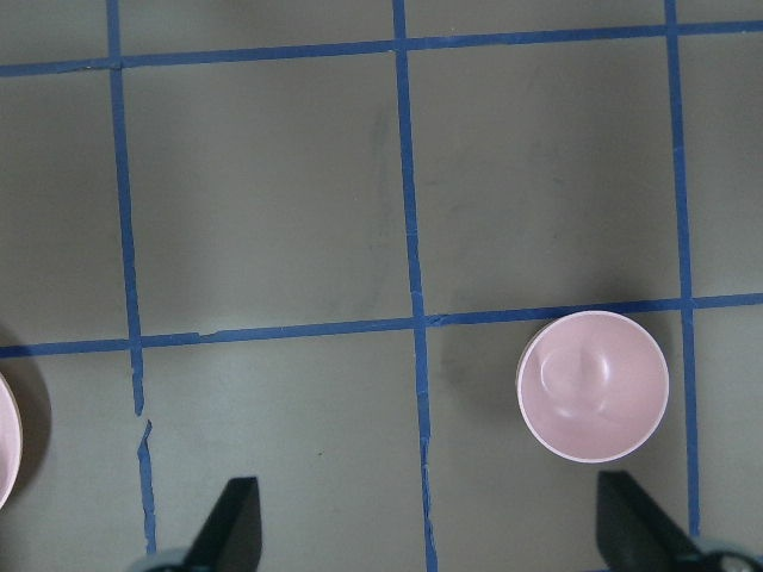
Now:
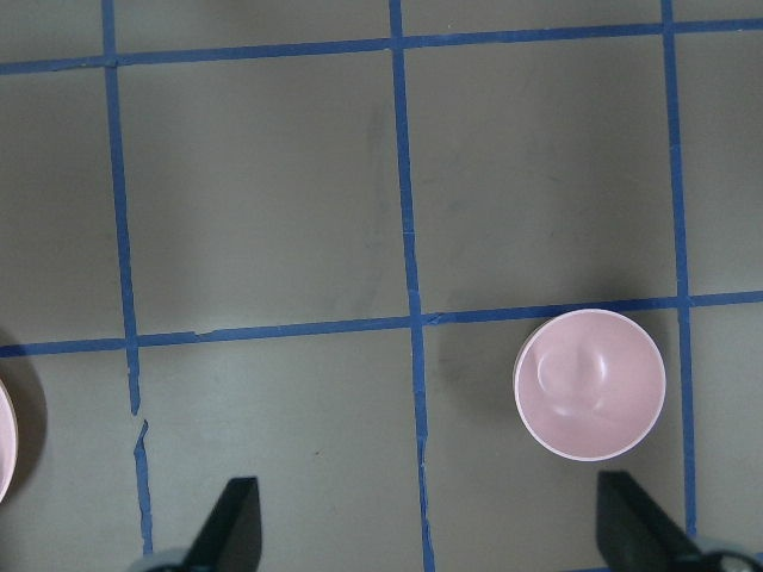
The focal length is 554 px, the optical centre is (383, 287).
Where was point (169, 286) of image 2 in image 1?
[173, 287]
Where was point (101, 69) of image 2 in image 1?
[106, 71]
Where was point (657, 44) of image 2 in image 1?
[661, 46]
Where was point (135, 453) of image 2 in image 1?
[138, 453]
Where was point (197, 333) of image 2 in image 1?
[200, 334]
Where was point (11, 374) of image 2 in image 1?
[15, 375]
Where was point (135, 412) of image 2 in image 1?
[139, 413]
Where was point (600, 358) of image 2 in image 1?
[603, 359]
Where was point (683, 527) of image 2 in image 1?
[685, 528]
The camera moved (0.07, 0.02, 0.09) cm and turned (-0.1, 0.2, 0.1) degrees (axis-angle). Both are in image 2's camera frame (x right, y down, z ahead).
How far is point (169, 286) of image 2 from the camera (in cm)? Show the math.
Match in image 1: (173, 287)
Lens distortion: small
Without the rotation = (173, 287) rotated by (0.1, -0.2, -0.1) degrees = (171, 286)
Parallax in x = 171 - 169 = 2 px, too small to triangulate
Estimated depth ≈ 46.6 cm
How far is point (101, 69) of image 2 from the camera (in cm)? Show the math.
Match in image 1: (106, 71)
Lens distortion: small
Without the rotation = (106, 71) rotated by (0.1, -0.2, -0.1) degrees = (103, 70)
Parallax in x = 103 - 101 = 2 px, too small to triangulate
Estimated depth ≈ 45.6 cm
